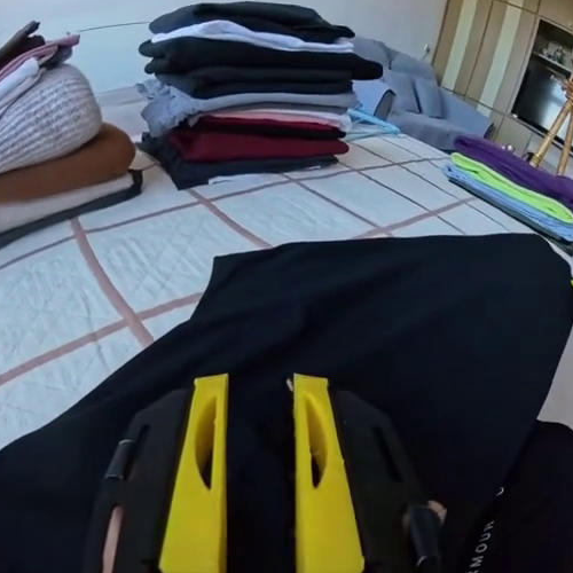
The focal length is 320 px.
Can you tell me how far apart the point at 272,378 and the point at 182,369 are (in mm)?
80

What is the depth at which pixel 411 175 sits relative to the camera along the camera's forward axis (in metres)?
0.914

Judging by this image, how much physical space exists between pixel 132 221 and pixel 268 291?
11.77 inches

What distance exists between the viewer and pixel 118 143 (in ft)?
1.634

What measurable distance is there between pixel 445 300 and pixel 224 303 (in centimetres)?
29.8

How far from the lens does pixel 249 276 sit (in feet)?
1.227

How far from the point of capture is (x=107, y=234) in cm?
46.9

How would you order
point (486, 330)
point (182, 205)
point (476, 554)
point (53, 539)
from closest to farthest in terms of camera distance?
point (53, 539), point (476, 554), point (486, 330), point (182, 205)

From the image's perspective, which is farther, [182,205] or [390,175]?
[390,175]

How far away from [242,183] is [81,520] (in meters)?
0.635

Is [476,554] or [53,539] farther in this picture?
[476,554]

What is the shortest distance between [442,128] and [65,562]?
3873 millimetres

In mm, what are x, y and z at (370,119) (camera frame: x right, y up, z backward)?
(378, 759, -1369)

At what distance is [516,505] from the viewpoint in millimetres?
294

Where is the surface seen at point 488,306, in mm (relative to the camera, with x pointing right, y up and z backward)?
(308, -12, -446)

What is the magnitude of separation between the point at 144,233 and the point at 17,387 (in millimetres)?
300

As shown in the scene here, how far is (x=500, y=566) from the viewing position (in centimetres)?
22.9

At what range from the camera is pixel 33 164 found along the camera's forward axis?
40.5cm

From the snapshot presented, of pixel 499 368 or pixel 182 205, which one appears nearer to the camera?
pixel 499 368

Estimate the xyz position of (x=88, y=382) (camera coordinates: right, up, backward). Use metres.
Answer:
(-0.194, -0.084, -0.267)

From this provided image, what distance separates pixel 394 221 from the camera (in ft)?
2.068

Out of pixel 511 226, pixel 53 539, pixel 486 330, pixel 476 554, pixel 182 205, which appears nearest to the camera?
pixel 53 539

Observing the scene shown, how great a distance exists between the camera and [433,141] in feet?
9.822
